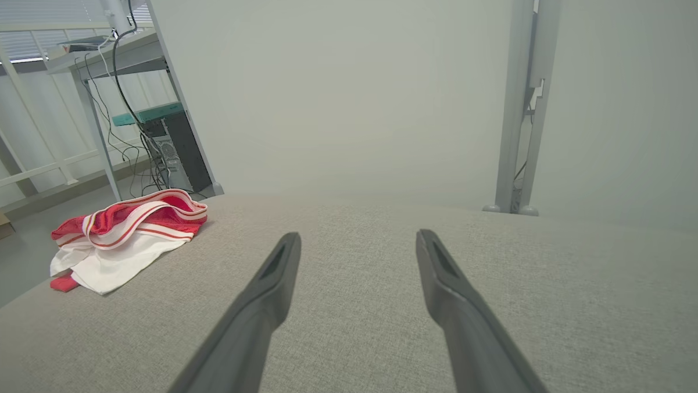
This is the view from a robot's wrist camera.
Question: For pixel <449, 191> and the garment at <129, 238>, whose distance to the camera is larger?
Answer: pixel <449, 191>

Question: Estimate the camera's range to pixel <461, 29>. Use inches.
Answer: 21.1 inches

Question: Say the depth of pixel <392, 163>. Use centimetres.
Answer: 71.3 centimetres

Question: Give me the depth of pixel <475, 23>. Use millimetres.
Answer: 522 millimetres

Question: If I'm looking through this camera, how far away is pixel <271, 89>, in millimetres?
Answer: 783 millimetres

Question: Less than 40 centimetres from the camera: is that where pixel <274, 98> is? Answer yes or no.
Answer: no

